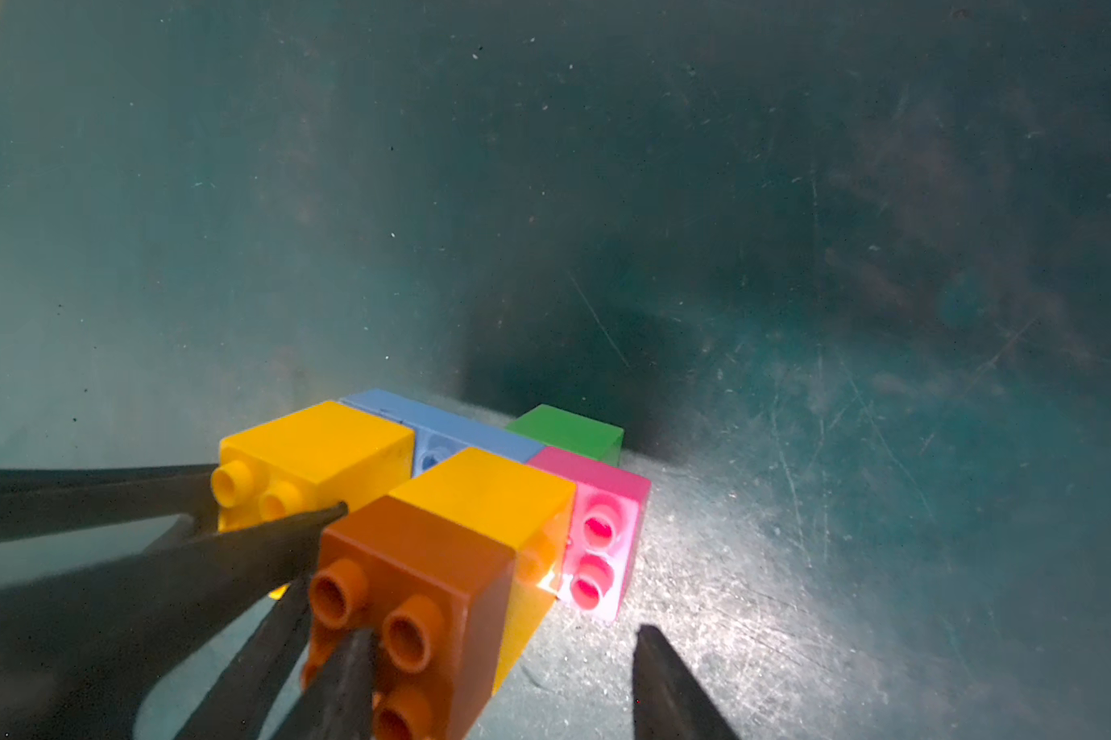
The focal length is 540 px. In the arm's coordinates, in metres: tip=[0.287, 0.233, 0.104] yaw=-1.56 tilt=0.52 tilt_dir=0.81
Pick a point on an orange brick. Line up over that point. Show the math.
Orange brick: at (416, 579)
Going straight down, the gripper lands at: (490, 665)
Error right in the image: about -0.007 m
Error up in the image: about 0.020 m
Image right, in the arm's axes = (cos(yaw), sin(yaw)) = (cos(-1.56), sin(-1.56)) = (0.011, -1.000)
Image up, in the arm's axes = (-sin(yaw), cos(yaw)) = (1.000, 0.011)
Move = error right * image right + error up * image up = -0.007 * (0.011, -1.000) + 0.020 * (1.000, 0.011) = (0.020, 0.007) m
Goal = tip + move = (0.287, 0.233) + (0.020, 0.007) = (0.307, 0.240) m
Length of the move = sqrt(0.020^2 + 0.007^2) = 0.021 m
Lined up before moving (within 0.02 m)? 0.021 >= 0.02, so no
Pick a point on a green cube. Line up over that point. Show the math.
Green cube: at (582, 432)
Going straight down, the gripper lands at: (490, 665)
Error right in the image: about -0.001 m
Error up in the image: about 0.022 m
Image right, in the arm's axes = (cos(yaw), sin(yaw)) = (cos(-1.56), sin(-1.56)) = (0.011, -1.000)
Image up, in the arm's axes = (-sin(yaw), cos(yaw)) = (1.000, 0.011)
Move = error right * image right + error up * image up = -0.001 * (0.011, -1.000) + 0.022 * (1.000, 0.011) = (0.022, 0.001) m
Goal = tip + move = (0.287, 0.233) + (0.022, 0.001) = (0.309, 0.234) m
Length of the move = sqrt(0.022^2 + 0.001^2) = 0.022 m
Lined up before moving (within 0.02 m)? 0.022 >= 0.02, so no
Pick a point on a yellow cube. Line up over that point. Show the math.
Yellow cube: at (325, 455)
Going straight down, the gripper lands at: (490, 665)
Error right in the image: about -0.047 m
Error up in the image: about 0.027 m
Image right, in the arm's axes = (cos(yaw), sin(yaw)) = (cos(-1.56), sin(-1.56)) = (0.011, -1.000)
Image up, in the arm's axes = (-sin(yaw), cos(yaw)) = (1.000, 0.011)
Move = error right * image right + error up * image up = -0.047 * (0.011, -1.000) + 0.027 * (1.000, 0.011) = (0.026, 0.047) m
Goal = tip + move = (0.287, 0.233) + (0.026, 0.047) = (0.313, 0.280) m
Length of the move = sqrt(0.026^2 + 0.047^2) = 0.054 m
Lined up before moving (within 0.02 m)? 0.054 >= 0.02, so no
